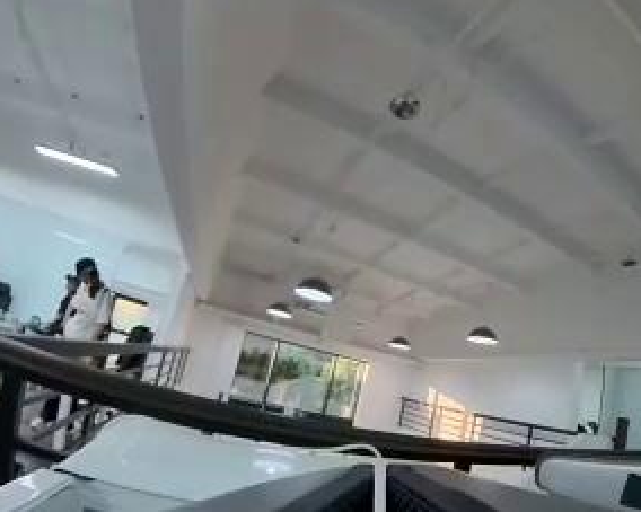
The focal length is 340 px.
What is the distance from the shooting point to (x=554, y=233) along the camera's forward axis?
3384mm

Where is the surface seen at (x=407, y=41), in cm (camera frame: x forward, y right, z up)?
(226.5, 58.0, 158.5)

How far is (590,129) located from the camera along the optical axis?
2.228 meters

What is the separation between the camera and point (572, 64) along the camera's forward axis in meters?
1.881

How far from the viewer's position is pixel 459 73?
7.638 feet

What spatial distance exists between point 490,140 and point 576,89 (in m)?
0.869

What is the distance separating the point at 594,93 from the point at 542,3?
82.2 cm

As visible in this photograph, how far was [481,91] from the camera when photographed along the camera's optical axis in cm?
239.2

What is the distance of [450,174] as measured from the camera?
126.77 inches

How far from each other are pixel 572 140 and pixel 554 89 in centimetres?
55.9

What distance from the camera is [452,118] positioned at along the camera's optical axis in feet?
8.914

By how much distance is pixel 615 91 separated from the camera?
186.3 cm

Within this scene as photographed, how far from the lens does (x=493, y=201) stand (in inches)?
129.11

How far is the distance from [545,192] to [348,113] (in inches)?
82.87

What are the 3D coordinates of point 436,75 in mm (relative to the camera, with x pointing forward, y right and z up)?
(2410, 848, 1418)

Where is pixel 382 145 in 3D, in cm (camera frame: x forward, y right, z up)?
(322.1, 57.7, 108.0)

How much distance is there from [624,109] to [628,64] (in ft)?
1.370
